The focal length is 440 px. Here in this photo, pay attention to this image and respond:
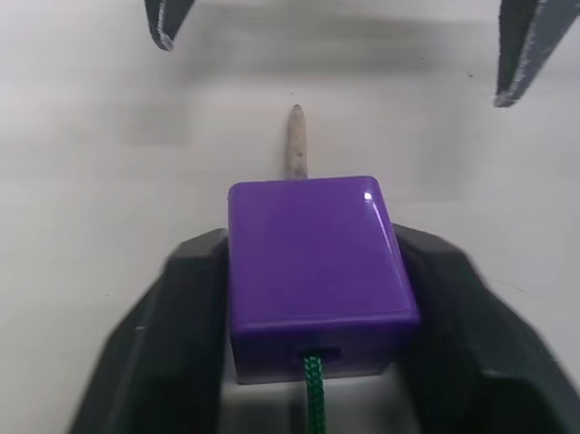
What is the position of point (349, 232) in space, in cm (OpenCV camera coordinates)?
(1.1, 0.3, 8.0)

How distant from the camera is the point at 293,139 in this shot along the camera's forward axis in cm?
12.0

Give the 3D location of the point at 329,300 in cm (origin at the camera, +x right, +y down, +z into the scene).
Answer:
(0.6, 1.3, 7.2)

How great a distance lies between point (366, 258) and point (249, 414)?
1.52 inches

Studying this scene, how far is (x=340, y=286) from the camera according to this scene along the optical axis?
0.073 metres

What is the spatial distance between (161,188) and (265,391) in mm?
58

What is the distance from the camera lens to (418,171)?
4.67 inches

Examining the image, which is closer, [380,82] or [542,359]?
[542,359]

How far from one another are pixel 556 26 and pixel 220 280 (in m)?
0.082

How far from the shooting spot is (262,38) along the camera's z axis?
5.74 inches

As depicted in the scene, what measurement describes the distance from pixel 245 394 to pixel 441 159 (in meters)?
0.079

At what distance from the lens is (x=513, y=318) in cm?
6.8

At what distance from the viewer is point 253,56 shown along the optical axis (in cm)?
14.1

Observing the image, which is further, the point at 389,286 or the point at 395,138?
the point at 395,138

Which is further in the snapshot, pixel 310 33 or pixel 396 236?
pixel 310 33

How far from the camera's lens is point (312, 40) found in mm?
147

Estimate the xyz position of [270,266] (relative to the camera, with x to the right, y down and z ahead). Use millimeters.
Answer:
(-3, 9, 76)

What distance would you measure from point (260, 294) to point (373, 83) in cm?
9.0

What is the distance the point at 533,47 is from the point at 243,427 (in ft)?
0.311

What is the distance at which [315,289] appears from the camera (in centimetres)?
7.3

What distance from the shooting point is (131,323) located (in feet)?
0.215
